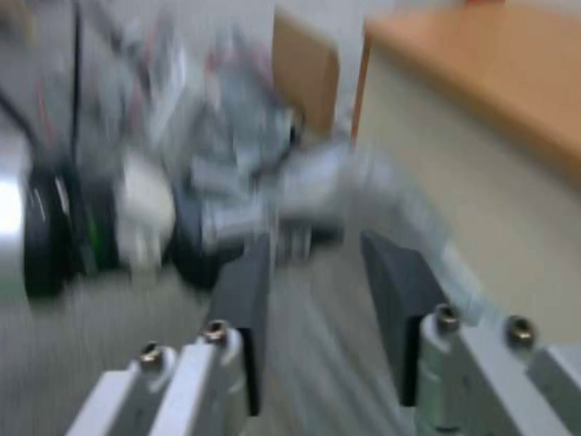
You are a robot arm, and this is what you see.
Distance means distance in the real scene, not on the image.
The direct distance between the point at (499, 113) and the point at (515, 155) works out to 3.4 cm.
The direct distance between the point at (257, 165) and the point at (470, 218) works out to 59.3 cm.
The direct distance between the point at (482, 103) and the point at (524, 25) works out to 23.9 cm.
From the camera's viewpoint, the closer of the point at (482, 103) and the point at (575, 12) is the point at (482, 103).
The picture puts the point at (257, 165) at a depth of 87.8 cm.
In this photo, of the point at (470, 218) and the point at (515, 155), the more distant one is the point at (470, 218).
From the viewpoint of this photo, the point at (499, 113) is 29.9 cm away.
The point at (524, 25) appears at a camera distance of 46.0 cm.
